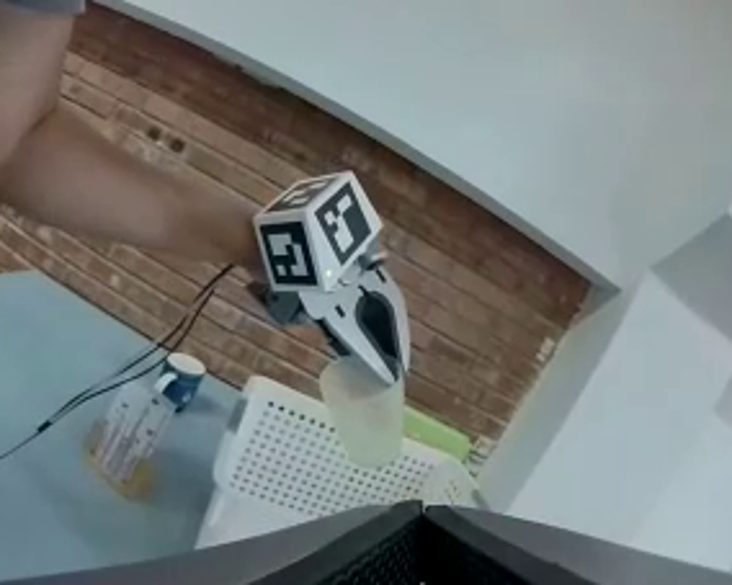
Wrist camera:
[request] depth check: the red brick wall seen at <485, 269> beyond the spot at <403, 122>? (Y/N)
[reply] Y.
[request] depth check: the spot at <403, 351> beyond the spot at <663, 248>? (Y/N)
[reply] N.
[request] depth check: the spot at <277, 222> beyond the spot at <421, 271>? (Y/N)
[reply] N.
